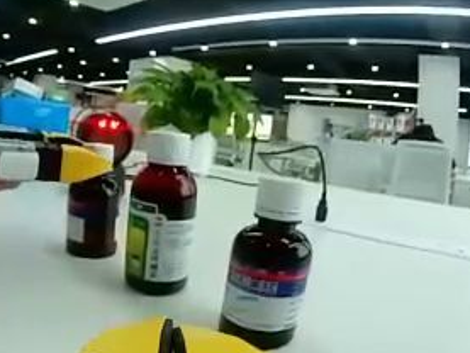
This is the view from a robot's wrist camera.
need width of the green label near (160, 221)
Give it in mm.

45 millimeters

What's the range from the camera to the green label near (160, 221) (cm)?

23.9 centimeters

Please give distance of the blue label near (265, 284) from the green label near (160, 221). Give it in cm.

8.8 centimeters

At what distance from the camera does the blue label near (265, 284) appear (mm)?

180 millimeters

